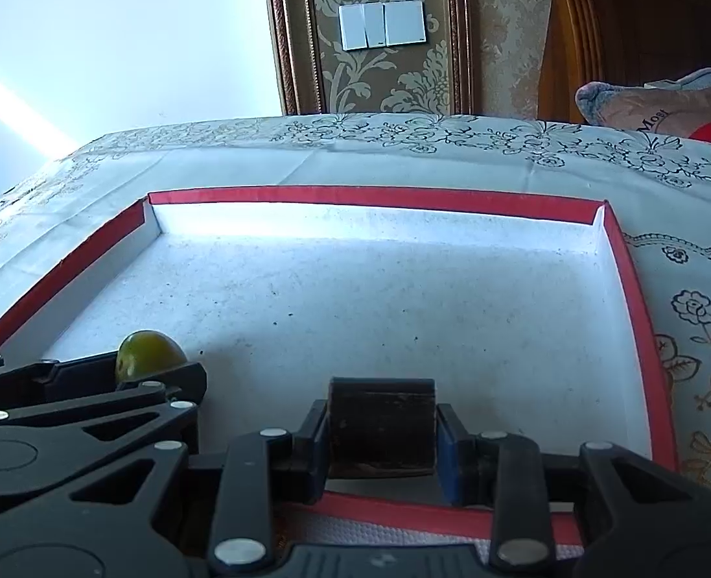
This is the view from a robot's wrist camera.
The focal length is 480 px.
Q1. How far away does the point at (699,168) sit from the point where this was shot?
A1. 38.3 cm

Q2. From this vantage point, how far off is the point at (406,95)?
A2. 93.5 cm

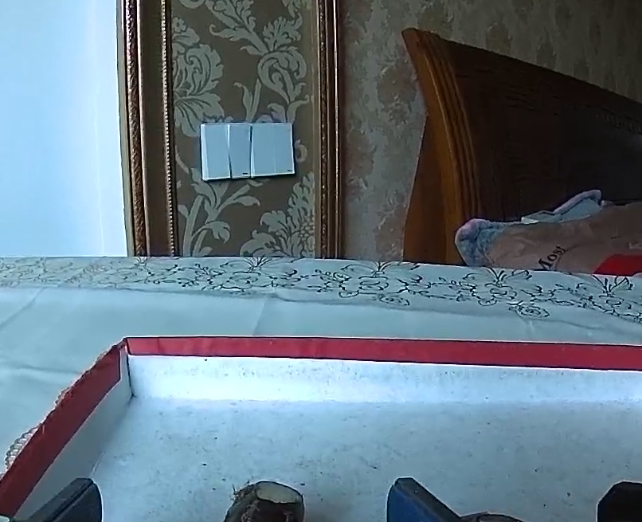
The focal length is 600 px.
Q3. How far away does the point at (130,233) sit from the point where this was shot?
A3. 85.3 cm

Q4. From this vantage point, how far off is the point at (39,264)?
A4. 59.6 cm

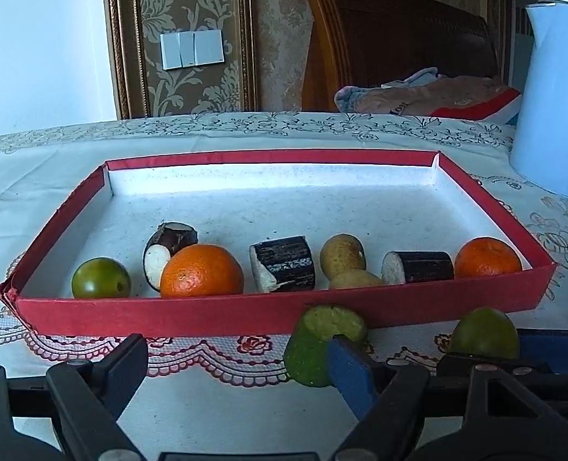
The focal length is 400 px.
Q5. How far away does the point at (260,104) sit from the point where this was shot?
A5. 119.8 cm

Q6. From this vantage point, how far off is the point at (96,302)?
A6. 17.9 cm

